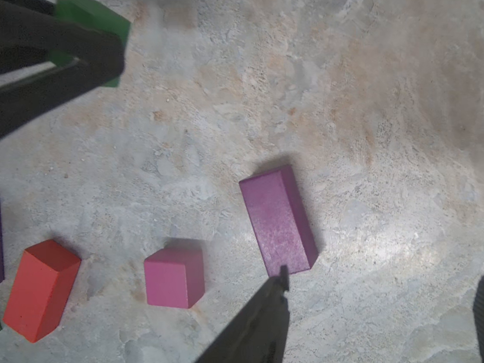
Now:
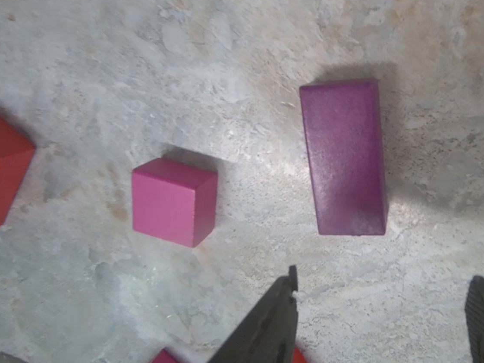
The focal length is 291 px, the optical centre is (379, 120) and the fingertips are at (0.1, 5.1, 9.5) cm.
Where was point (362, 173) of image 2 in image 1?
[289, 228]
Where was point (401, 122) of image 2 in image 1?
[311, 188]
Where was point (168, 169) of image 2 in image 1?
[167, 254]
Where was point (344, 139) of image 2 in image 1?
[272, 208]
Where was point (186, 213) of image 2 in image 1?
[181, 283]
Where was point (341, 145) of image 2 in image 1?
[270, 212]
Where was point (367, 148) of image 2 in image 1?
[288, 210]
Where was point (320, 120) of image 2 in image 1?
[254, 199]
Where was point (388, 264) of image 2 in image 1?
[327, 292]
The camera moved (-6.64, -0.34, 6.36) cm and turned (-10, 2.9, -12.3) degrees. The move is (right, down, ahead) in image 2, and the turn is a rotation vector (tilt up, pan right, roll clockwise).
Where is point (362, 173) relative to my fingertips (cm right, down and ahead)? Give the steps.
Same point in image 1: (289, 228)
Lens distortion: small
With the camera's turn undone = (289, 228) rotated by (10, -2.9, 12.3) degrees = (262, 153)
Shift in x = 262 − 362 = -100 px
Pixels from centre = 262 − 379 = -117 px
Depth = (focal length × move right − pixels from centre × move ahead) / shift = (291 × (-6.64) − (-117) × 6.36) / (-100) = (-1932.24 − (-744.12)) / (-100) = -1188.12 / (-100) = 11.9 cm
Right of the camera ≈ -0.7 cm
Down from the camera ≈ 2.0 cm
Offset = (right, down, depth) − fingertips = (-0.7, 2.0, 11.9) − (0.1, 5.1, 9.5) = (-0.8, -3.1, 2.4) cm
Is that point where the fingertips would close? no
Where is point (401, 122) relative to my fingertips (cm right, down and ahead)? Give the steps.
Same point in image 1: (311, 188)
Lens distortion: small
With the camera's turn undone = (311, 188) rotated by (10, -2.9, 12.3) degrees = (289, 120)
Shift in x = 289 − 401 = -112 px
Pixels from centre = 289 − 379 = -90 px
Depth = (focal length × move right − pixels from centre × move ahead) / shift = (291 × (-6.64) − (-90) × 6.36) / (-112) = (-1932.24 − (-572.4)) / (-112) = -1359.84 / (-112) = 12.1 cm
Right of the camera = (x − centre x) × depth / focal length = (401 − 379) × 12.1 / 291 = 0.9 cm
Down from the camera = (y − centre y) × depth / focal length = (122 − 120) × 12.1 / 291 = 0.1 cm
Offset = (right, down, depth) − fingertips = (0.9, 0.1, 12.1) − (0.1, 5.1, 9.5) = (0.8, -5.0, 2.6) cm
Is that point where the fingertips would close? no
